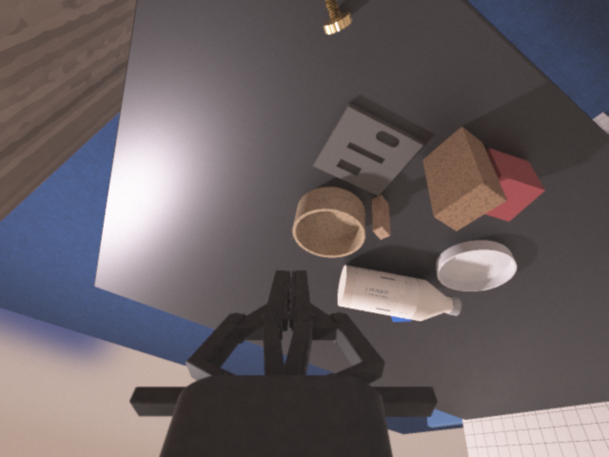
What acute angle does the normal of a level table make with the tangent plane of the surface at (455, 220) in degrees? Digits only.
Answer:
90
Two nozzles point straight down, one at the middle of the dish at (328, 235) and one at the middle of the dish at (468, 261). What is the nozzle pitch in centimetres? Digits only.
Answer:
24.0
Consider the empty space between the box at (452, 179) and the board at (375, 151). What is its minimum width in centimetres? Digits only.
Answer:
1.6
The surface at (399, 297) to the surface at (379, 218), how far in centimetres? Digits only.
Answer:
16.8
